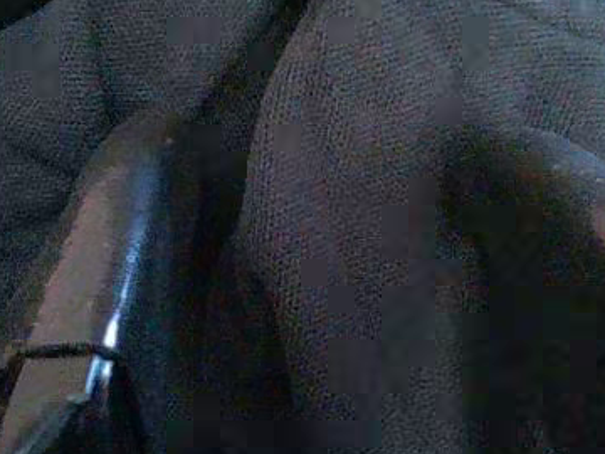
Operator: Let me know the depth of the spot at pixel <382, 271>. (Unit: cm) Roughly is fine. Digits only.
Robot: 10
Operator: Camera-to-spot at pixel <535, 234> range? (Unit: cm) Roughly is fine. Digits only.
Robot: 8
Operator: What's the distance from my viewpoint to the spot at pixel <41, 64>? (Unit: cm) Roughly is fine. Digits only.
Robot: 10
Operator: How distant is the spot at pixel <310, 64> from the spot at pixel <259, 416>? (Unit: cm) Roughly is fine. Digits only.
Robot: 5
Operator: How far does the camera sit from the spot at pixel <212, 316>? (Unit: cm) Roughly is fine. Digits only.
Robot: 10
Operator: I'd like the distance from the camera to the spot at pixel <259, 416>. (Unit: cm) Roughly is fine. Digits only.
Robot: 9
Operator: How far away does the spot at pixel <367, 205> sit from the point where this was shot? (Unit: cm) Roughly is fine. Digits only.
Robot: 10
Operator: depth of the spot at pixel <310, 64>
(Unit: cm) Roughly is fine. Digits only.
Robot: 9
